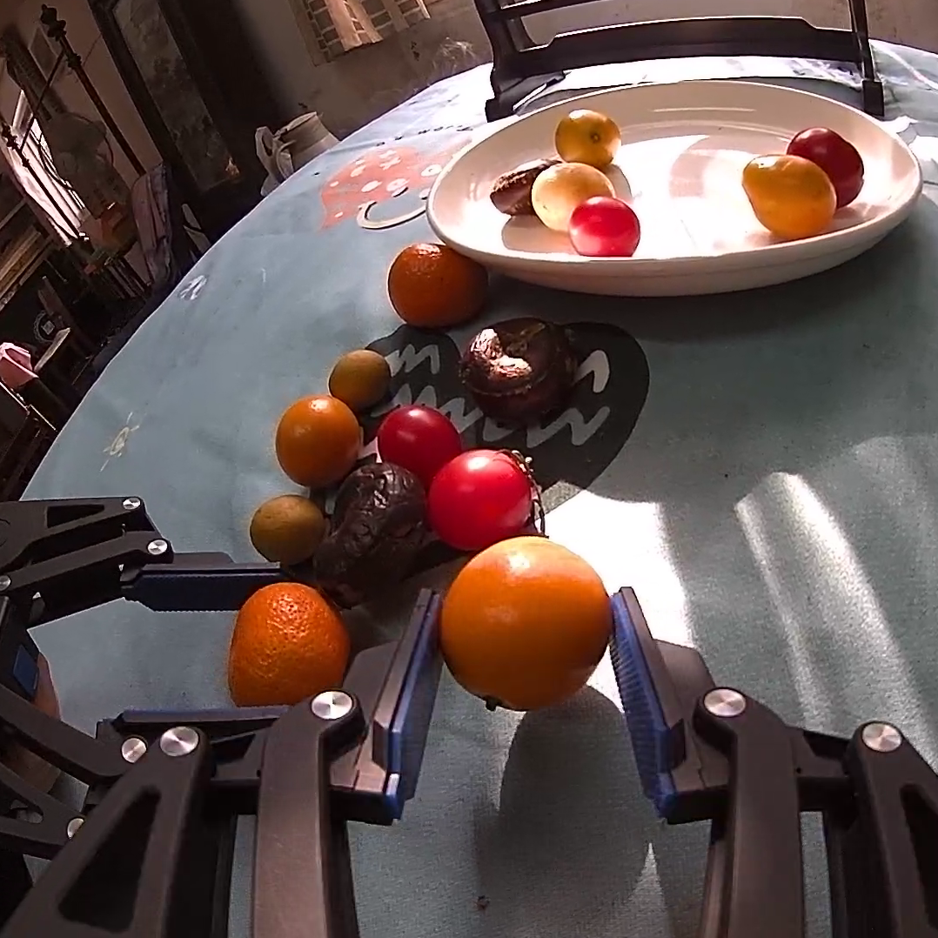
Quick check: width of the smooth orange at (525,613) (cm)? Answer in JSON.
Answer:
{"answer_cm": 3.5}
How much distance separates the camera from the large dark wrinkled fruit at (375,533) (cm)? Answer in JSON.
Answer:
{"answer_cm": 14.6}
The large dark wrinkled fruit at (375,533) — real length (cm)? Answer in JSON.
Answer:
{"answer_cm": 4.4}
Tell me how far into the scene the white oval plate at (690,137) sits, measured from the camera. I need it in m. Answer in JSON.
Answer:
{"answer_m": 0.287}
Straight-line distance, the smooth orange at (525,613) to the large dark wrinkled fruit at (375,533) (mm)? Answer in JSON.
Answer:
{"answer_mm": 62}
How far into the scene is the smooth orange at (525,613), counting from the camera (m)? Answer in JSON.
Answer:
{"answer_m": 0.103}
